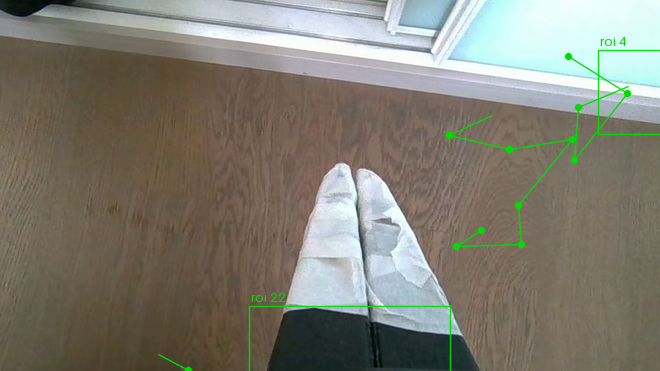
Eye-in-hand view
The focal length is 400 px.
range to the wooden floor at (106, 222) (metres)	0.611
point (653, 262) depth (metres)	0.661
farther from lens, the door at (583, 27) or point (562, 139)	point (562, 139)
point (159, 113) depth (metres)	0.640
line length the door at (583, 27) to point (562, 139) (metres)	0.260
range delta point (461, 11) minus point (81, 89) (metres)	-0.183
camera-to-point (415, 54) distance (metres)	0.588
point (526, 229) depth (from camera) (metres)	0.651
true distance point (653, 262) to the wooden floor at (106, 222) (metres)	0.902
